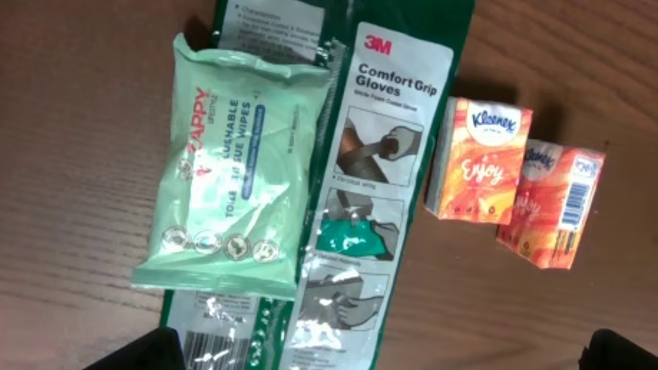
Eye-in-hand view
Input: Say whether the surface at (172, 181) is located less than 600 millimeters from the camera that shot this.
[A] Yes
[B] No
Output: [A]
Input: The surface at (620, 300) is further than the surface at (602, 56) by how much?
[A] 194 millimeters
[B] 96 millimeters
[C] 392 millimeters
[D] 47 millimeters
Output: [D]
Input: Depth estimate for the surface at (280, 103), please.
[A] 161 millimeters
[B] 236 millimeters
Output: [B]
